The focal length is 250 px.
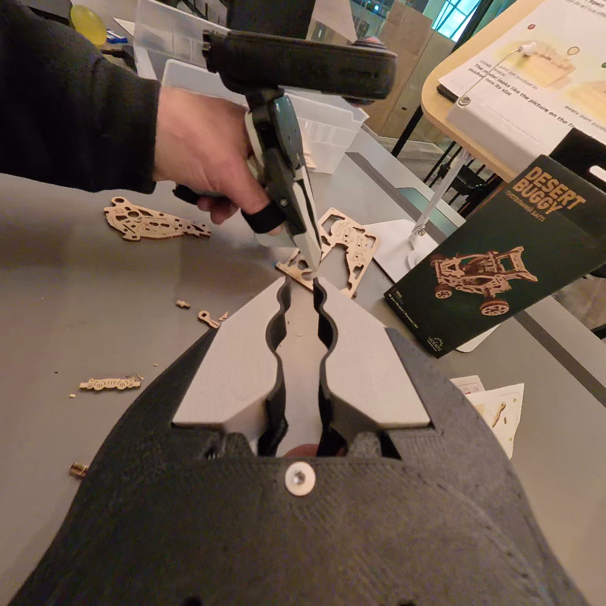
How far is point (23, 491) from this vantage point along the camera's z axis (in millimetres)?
130

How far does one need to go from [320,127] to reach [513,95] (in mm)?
228

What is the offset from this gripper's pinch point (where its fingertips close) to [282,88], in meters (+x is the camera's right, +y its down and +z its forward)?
(-0.016, -0.141, 0.033)

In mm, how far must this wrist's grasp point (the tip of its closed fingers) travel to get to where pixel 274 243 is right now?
121

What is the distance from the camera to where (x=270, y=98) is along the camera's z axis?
176 millimetres

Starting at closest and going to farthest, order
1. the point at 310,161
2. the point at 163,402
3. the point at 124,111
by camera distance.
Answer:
1. the point at 163,402
2. the point at 124,111
3. the point at 310,161

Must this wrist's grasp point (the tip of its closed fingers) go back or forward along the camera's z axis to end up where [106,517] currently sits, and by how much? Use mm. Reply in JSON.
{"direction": "back", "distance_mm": 105}

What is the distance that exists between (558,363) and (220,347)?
1.618ft

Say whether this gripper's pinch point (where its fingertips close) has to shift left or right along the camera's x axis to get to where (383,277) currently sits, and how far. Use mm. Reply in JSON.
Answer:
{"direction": "right", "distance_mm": 108}

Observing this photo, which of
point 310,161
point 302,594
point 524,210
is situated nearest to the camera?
point 302,594

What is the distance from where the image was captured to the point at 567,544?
0.702ft

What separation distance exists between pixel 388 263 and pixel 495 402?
0.209 m

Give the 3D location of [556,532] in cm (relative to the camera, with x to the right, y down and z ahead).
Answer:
(21.7, 19.6, 21.8)

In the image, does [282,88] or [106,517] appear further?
[282,88]

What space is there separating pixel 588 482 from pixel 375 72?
1.392 feet

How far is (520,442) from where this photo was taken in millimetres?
261

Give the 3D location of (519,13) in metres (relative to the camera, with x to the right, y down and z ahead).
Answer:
(0.235, -0.315, 0.276)

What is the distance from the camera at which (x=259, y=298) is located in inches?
4.37

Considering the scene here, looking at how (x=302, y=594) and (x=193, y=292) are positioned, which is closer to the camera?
(x=302, y=594)

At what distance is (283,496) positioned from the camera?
0.047 m

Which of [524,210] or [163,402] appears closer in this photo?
[163,402]

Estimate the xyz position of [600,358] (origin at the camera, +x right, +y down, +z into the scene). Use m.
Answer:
(0.490, 0.092, 0.419)

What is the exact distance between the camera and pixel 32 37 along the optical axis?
13.7 cm

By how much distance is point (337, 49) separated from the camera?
157 millimetres

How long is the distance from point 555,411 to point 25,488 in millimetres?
482

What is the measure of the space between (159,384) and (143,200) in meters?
0.272

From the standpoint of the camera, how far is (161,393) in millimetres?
70
